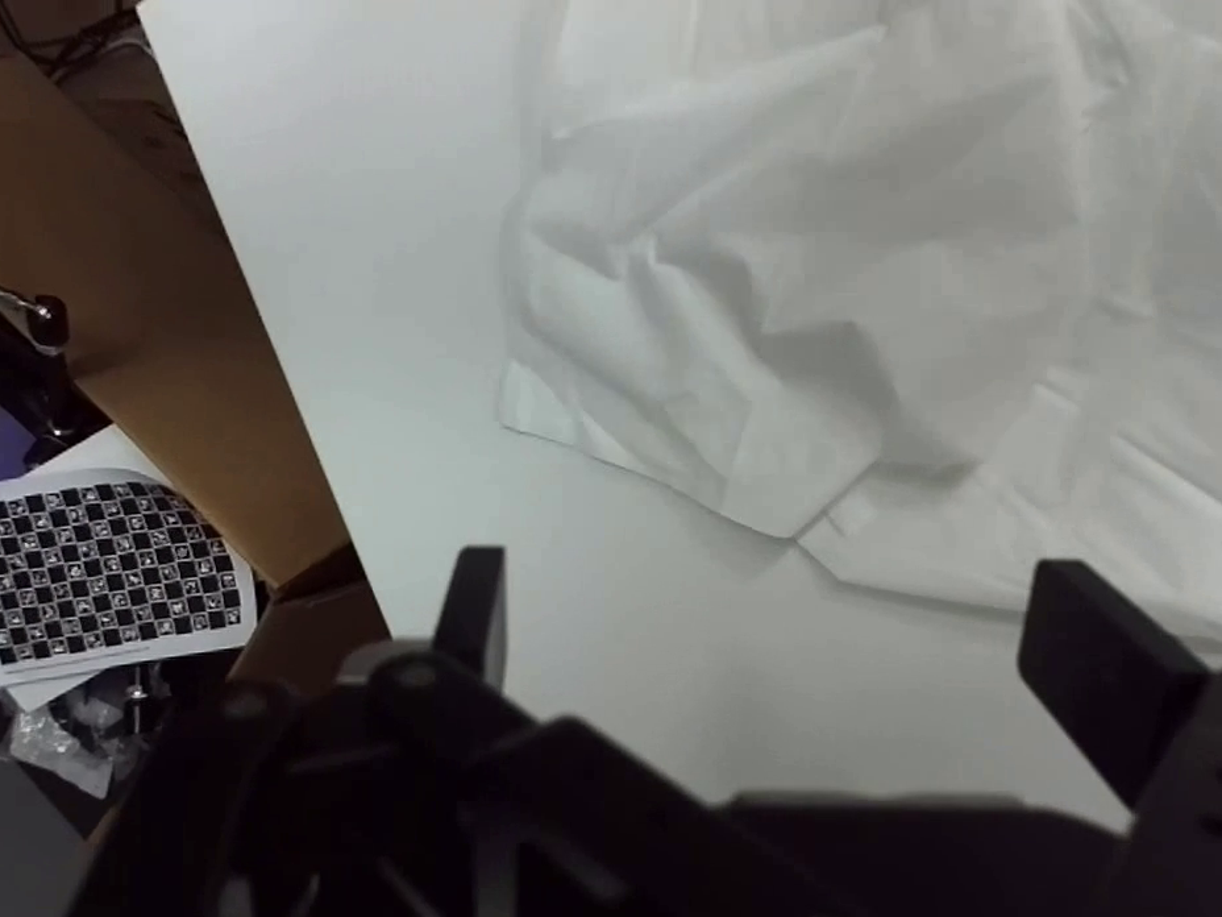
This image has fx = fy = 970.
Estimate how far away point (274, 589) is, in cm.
89.8
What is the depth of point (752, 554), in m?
0.396
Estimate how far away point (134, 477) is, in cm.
96.3
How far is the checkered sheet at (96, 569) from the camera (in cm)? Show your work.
True span ≈ 20.4 cm
Opposite edges: (81, 471), (112, 664)
Span in the image = √((112 − 81)² + (664 − 471)²) = 195 px
Distance from the camera = focal length × true span ÷ span in the image = 970 × 20.4 ÷ 195 = 101.5 cm
